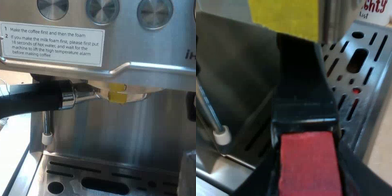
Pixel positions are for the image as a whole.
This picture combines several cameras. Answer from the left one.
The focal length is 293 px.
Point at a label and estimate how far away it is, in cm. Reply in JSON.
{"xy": [52, 43], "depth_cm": 19.4}
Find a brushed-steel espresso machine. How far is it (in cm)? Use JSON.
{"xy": [93, 23], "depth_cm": 18.2}
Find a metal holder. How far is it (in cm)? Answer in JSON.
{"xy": [91, 94], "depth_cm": 26.2}
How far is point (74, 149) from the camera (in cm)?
38.0
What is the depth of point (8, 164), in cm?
38.2
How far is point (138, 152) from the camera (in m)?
0.362
